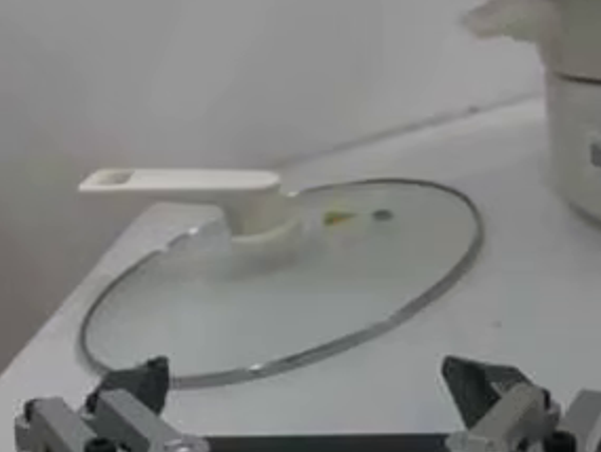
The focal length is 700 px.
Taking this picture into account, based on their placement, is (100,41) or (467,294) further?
(100,41)

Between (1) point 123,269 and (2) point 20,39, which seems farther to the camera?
(2) point 20,39

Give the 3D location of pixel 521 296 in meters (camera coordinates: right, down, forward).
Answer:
(0.114, 0.036, 0.366)

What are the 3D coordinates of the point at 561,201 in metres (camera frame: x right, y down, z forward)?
(0.169, -0.016, 0.458)

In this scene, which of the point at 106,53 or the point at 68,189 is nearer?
the point at 106,53

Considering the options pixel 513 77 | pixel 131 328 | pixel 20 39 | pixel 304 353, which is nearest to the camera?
pixel 304 353

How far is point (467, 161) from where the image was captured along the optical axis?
59.0 cm

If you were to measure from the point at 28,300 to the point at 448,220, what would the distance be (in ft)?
2.041

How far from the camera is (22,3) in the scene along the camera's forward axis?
29.50 inches

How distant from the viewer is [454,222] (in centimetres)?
46.3

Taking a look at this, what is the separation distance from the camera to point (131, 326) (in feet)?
1.551

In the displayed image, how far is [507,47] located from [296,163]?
247mm

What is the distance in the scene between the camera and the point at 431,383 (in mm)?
320

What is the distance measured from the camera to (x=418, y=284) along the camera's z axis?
1.320 feet

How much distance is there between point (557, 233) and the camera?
0.419m

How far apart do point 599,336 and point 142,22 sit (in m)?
0.589

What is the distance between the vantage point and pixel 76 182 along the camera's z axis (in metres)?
0.817

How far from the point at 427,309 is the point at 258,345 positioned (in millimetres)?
96

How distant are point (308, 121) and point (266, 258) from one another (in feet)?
0.955

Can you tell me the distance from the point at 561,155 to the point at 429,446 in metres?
0.283

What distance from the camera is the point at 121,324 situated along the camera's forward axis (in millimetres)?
478

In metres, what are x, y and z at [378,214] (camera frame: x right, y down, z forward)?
(0.054, -0.008, 0.488)

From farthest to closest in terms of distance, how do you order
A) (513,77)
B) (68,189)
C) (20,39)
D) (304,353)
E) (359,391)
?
(68,189) → (20,39) → (513,77) → (304,353) → (359,391)
